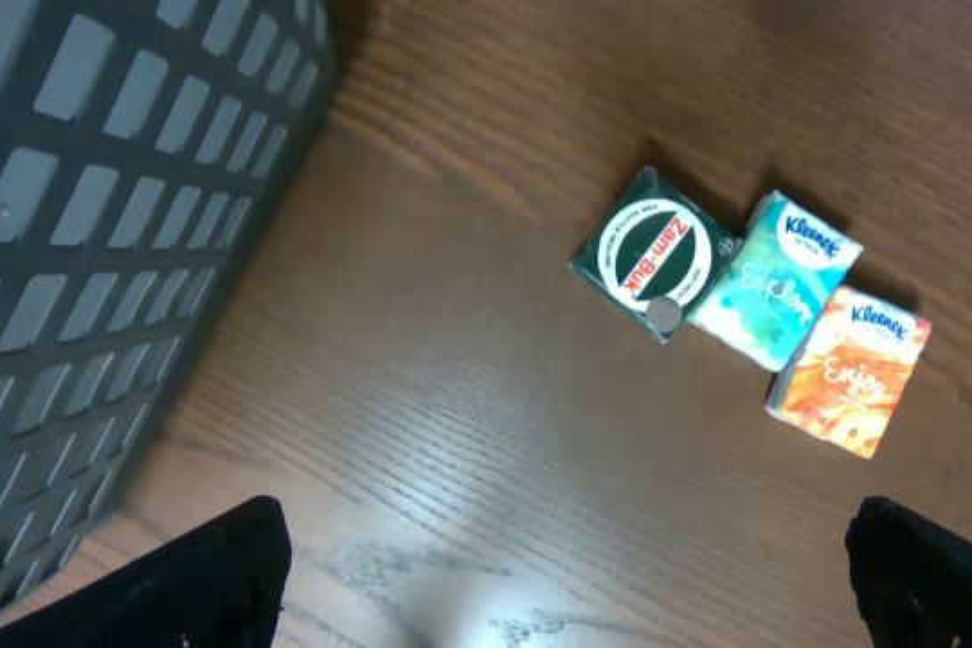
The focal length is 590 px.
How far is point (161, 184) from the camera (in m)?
0.198
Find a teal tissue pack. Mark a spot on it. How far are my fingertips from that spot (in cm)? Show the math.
Where the fingertips would meet: pixel (556, 532), depth ≈ 9.5 cm
Teal tissue pack: pixel (760, 308), depth ≈ 28.0 cm
Ahead = object depth - fingertip depth = 28.0 - 9.5 = 18.5 cm
Right of the fingertips ≈ 9.6 cm
Down from the fingertips ≈ -4.2 cm
Distance = √(ahead² + right² + down²) = √(18.5² + 9.6² + (-4.2)²) = 21.3 cm
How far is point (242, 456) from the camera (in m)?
0.320
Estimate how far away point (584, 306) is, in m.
0.312
